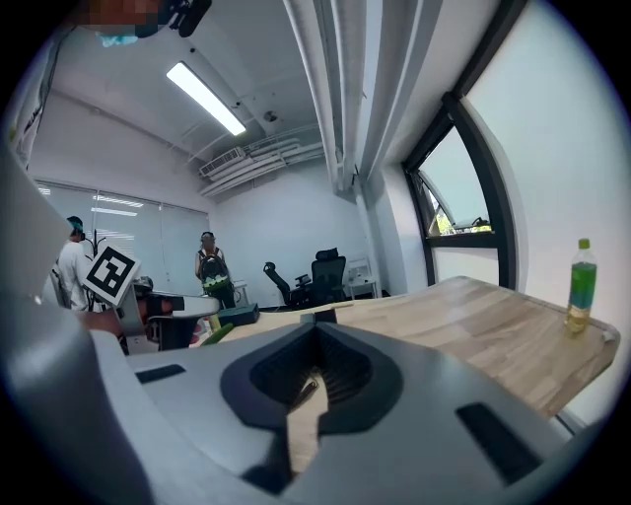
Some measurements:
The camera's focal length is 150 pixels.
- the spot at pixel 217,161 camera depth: 2.0 m
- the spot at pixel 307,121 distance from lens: 2.0 m
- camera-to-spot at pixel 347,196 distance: 2.5 m
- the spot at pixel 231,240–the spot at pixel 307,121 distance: 2.6 m
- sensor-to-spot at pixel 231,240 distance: 2.8 m
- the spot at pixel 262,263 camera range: 2.7 m
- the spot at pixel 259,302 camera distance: 2.8 m
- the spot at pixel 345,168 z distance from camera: 1.7 m
